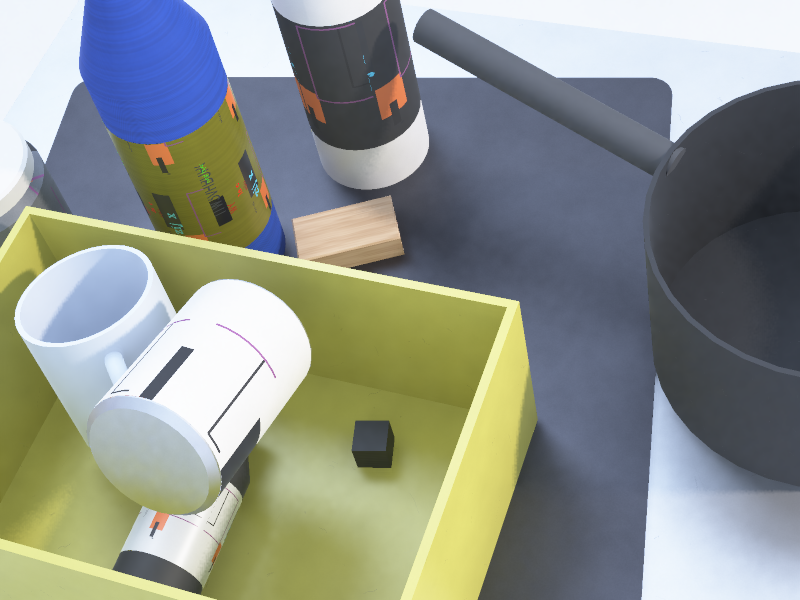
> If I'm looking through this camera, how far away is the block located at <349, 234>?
90.9 centimeters
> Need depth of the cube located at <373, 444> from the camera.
81.2 centimeters
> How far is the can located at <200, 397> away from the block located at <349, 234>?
25.5 centimeters
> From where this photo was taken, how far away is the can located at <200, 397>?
67.8 centimeters
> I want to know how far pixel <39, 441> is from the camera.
87.4 centimeters
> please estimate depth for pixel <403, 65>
88.9 centimeters
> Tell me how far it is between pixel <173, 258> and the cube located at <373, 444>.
15.6 centimeters
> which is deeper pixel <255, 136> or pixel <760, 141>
Pixel <255, 136>
